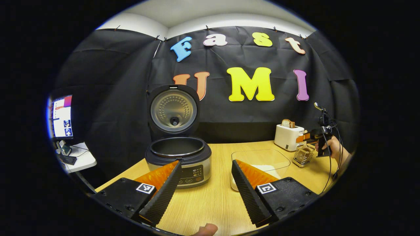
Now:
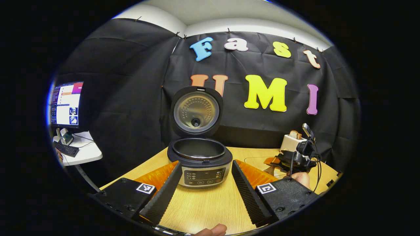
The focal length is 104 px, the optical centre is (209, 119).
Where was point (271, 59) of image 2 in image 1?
[252, 50]
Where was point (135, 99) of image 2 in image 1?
[122, 105]
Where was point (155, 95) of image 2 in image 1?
[141, 100]
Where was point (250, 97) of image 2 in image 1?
[234, 90]
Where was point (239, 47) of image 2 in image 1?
[217, 42]
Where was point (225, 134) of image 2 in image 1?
[213, 131]
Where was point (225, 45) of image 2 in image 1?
[204, 42]
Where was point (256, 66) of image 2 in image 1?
[237, 58]
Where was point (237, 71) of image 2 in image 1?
[218, 66]
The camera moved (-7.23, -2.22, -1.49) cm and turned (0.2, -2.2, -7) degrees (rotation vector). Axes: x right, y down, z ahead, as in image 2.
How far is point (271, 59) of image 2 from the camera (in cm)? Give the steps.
In image 1: (252, 50)
Lens distortion: too large to triangulate
Estimated depth ~ 60.7 cm
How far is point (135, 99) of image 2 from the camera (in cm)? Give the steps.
In image 1: (122, 105)
Lens distortion: too large to triangulate
Estimated depth ~ 67.9 cm
